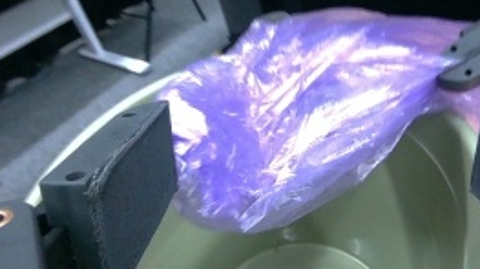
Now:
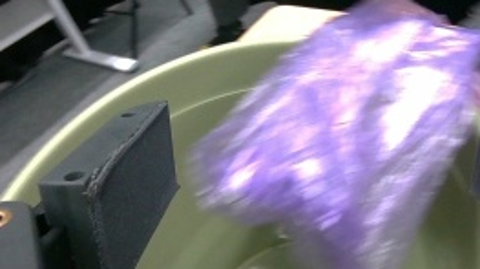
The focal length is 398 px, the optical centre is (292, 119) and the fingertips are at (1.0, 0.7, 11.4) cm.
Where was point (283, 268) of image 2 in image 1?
[283, 268]
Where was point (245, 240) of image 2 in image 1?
[246, 241]
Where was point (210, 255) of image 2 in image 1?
[214, 253]
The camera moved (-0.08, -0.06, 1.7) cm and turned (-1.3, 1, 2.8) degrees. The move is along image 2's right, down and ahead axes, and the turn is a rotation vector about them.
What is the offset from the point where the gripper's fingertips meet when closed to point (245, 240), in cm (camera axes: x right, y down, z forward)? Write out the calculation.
Same point in image 1: (246, 241)
Lens distortion: small
Corrected for the turn = (246, 241) rotated by (1.3, -1, -2.8) degrees = (245, 234)
Disparity in y = 234 − 240 = -6 px, too small to triangulate
Estimated depth ≈ 33.9 cm
Right of the camera = (x − centre x) × depth / focal length = (245 − 292) × 33.9 / 398 = -4.0 cm
Down from the camera = (y − centre y) × depth / focal length = (240 − 119) × 33.9 / 398 = 10.3 cm
From the fingertips = (right, down, depth) − fingertips = (-4.0, 10.3, 33.9) − (1.0, 0.7, 11.4) = (-5.0, 9.6, 22.5) cm
Between the fingers? no
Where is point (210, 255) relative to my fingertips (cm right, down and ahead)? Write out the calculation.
Same point in image 1: (214, 253)
Lens distortion: small
Corrected for the turn = (214, 253) rotated by (1.3, -1, -2.8) degrees = (214, 247)
Disparity in y = 247 − 255 = -8 px, too small to triangulate
Estimated depth ≈ 30.9 cm
Right of the camera = (x − centre x) × depth / focal length = (210 − 292) × 30.9 / 398 = -6.4 cm
Down from the camera = (y − centre y) × depth / focal length = (255 − 119) × 30.9 / 398 = 10.6 cm
From the fingertips = (right, down, depth) − fingertips = (-6.4, 10.6, 30.9) − (1.0, 0.7, 11.4) = (-7.4, 9.9, 19.5) cm
Between the fingers? no
